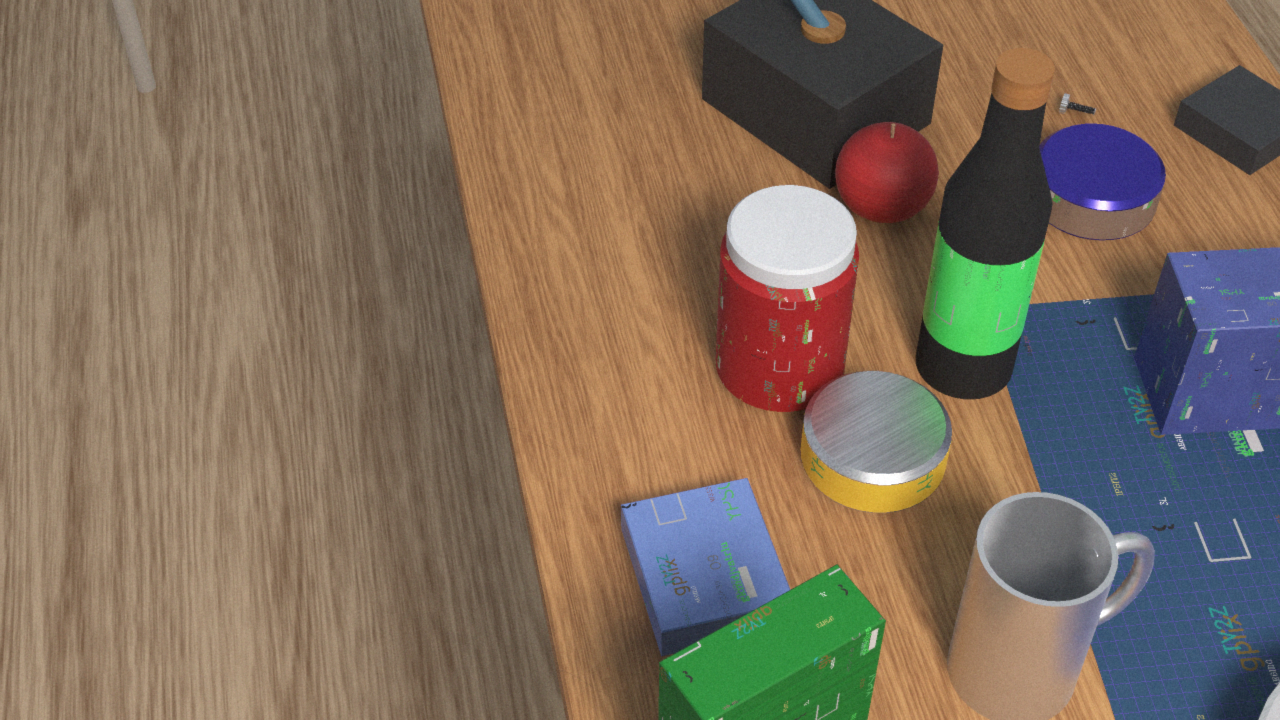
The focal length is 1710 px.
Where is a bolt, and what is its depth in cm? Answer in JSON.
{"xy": [1074, 106], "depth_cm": 120.7}
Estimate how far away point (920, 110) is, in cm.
118.3
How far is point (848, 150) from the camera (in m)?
1.113
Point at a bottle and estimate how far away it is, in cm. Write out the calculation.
Position in the image: (989, 239)
Edge pixels: (940, 213), (1045, 232)
Span in the image = √((1045 − 940)² + (232 − 213)²) = 107 px
True span ≈ 5.8 cm
Depth = focal length × true span / span in the image = 1710 × 5.8 / 107 = 92.7 cm
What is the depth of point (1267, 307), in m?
0.960
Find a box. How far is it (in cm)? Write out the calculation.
Position in the image: (701, 560)
Edge pixels: (638, 582), (771, 540)
Span in the image = √((771 − 638)² + (582 − 540)²) = 139 px
True span ≈ 7.8 cm
Depth = focal length × true span / span in the image = 1710 × 7.8 / 139 = 96.0 cm
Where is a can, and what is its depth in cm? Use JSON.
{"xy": [1101, 181], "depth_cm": 111.5}
